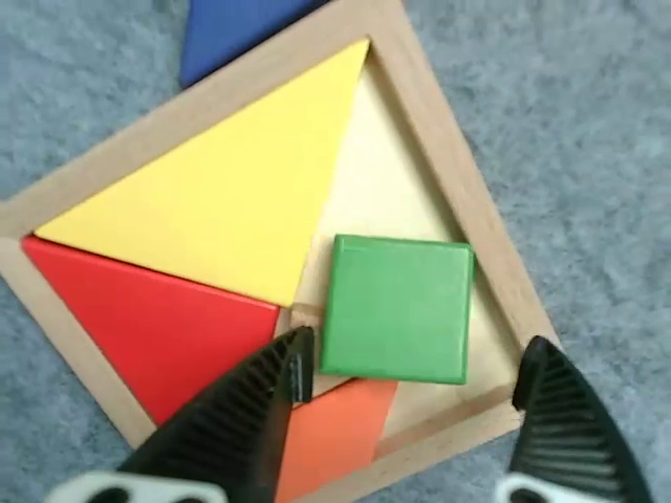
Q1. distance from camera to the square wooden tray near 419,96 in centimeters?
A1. 11.8 centimetres.

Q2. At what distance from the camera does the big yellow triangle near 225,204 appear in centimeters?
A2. 12.5 centimetres.

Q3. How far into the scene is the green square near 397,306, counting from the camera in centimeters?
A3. 12.2 centimetres.

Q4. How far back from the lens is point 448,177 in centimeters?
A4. 12.2 centimetres.

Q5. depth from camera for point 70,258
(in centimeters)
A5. 12.6 centimetres.

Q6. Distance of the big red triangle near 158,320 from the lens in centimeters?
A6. 13.0 centimetres.

